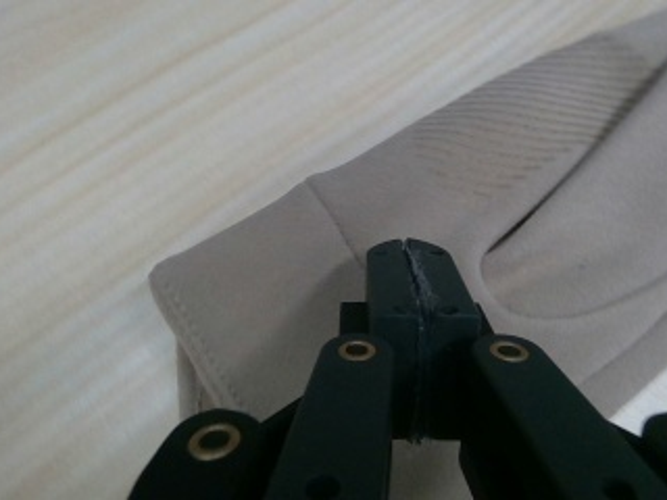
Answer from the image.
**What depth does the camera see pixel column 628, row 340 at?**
Around 0.098m

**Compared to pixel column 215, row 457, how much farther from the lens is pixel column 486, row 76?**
Around 0.091m

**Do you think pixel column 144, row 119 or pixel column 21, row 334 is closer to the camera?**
Pixel column 21, row 334

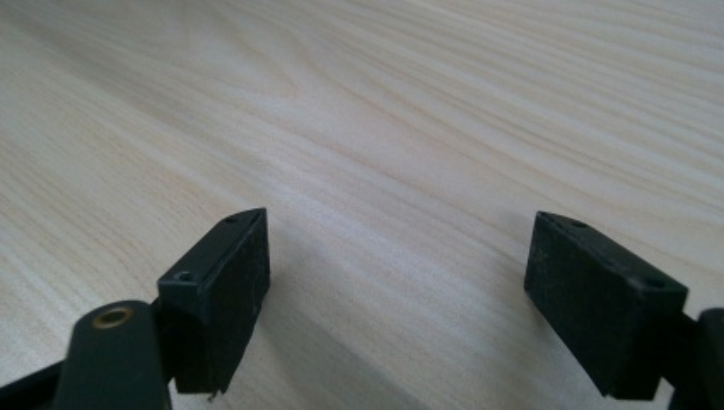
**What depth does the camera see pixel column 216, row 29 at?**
Around 0.160m

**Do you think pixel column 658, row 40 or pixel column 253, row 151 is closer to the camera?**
Pixel column 253, row 151

